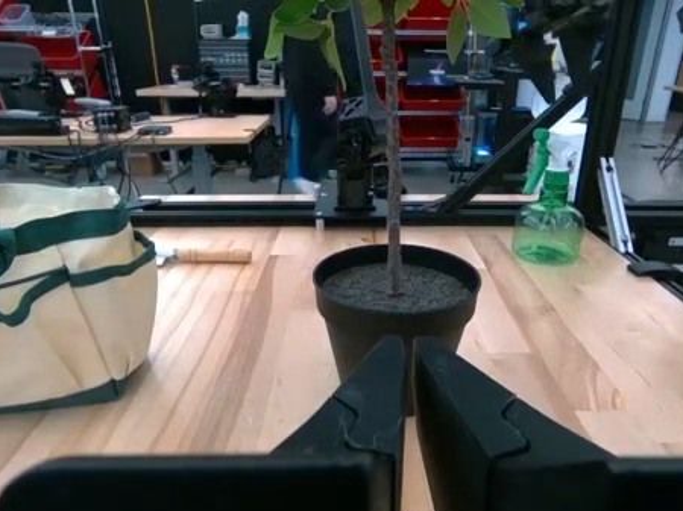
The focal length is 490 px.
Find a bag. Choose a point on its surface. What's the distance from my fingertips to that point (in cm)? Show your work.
Where the fingertips would meet: pixel (410, 363), depth ≈ 11.0 cm
Bag: pixel (18, 279), depth ≈ 31.8 cm
Forward = object depth - fingertip depth = 31.8 - 11.0 = 20.8 cm
Right of the fingertips ≈ -23.6 cm
Down from the fingertips ≈ -1.7 cm
Distance = √(forward² + right² + down²) = √(20.8² + (-23.6)² + (-1.7)²) = 31.5 cm
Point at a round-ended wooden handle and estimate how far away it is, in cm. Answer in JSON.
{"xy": [190, 255], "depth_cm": 62.8}
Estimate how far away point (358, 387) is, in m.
0.078
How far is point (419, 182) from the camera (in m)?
4.095
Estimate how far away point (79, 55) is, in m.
4.115
